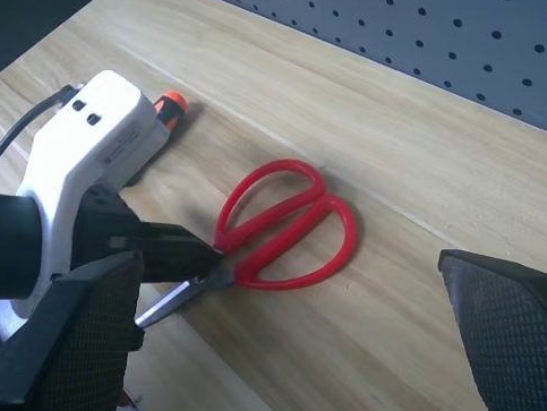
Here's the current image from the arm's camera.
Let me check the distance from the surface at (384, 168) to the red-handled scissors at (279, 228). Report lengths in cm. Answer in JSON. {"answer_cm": 8.4}
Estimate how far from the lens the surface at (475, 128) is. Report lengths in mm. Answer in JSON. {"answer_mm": 319}
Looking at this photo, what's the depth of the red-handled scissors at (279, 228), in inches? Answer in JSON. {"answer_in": 12.1}
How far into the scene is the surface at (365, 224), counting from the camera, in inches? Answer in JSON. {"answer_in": 11.6}
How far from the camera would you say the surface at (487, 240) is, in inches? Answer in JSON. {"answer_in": 10.7}
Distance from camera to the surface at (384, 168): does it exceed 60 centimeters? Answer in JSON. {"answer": false}
